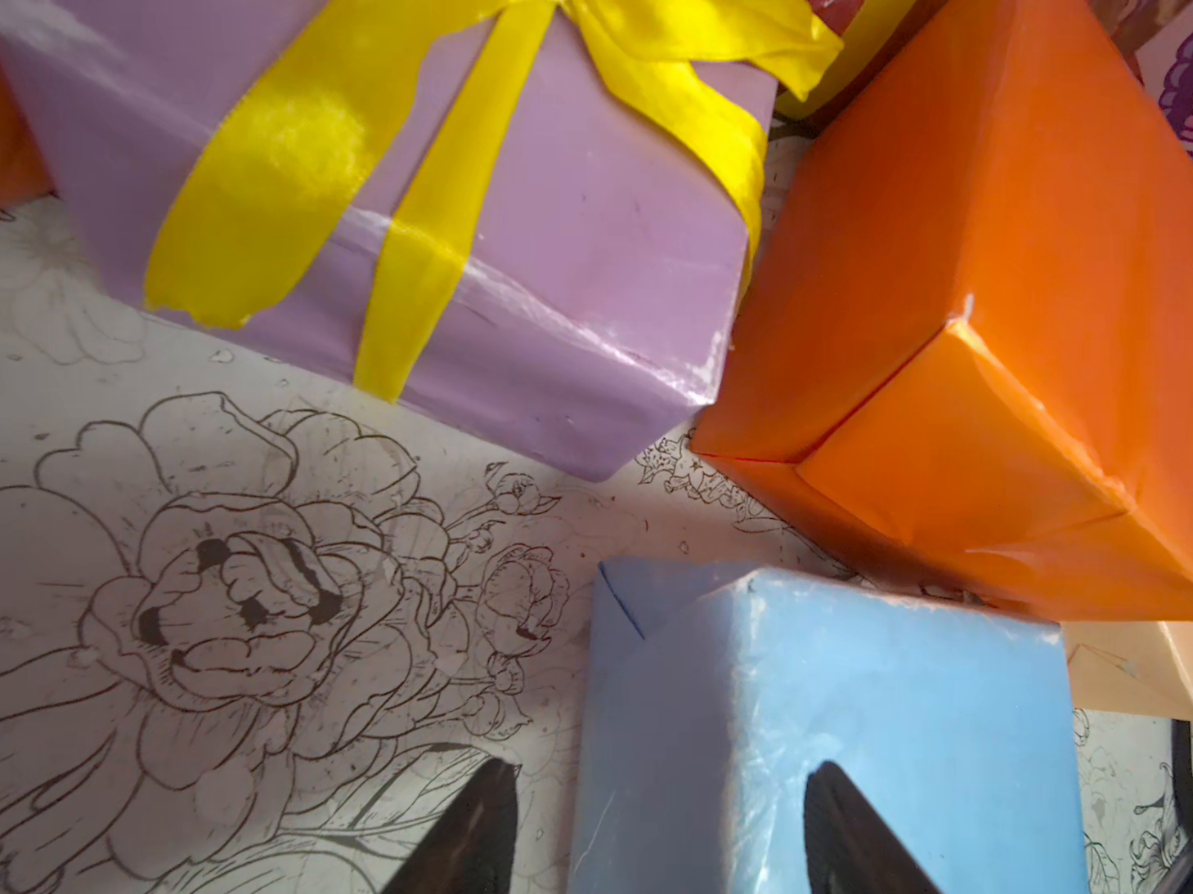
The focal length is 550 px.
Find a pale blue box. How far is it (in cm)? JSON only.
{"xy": [754, 672], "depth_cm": 11.2}
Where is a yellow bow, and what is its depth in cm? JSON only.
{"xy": [296, 148], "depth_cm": 9.0}
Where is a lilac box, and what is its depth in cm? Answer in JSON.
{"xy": [574, 355], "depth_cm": 11.6}
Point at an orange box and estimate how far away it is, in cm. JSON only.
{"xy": [972, 406], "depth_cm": 13.2}
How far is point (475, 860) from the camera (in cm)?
7.5
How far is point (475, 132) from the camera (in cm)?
10.6
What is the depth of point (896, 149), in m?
0.184
